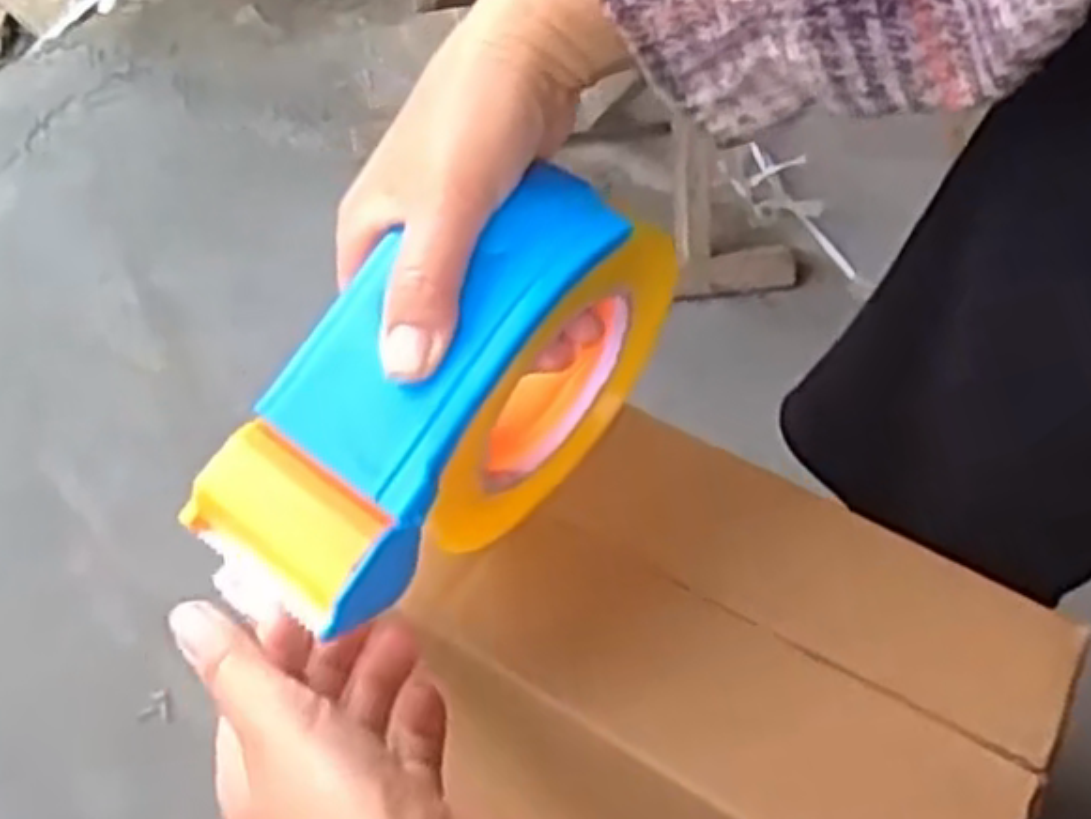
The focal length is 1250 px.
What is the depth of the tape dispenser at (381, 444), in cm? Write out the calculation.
Endpoints: (590, 186), (255, 621)
True size ≈ 18.7 cm
Size in the image = √((590 − 255)² + (621 − 186)²) = 549 px
Depth = focal length × true size ÷ size in the image = 1250 × 18.7 ÷ 549 = 42.6 cm
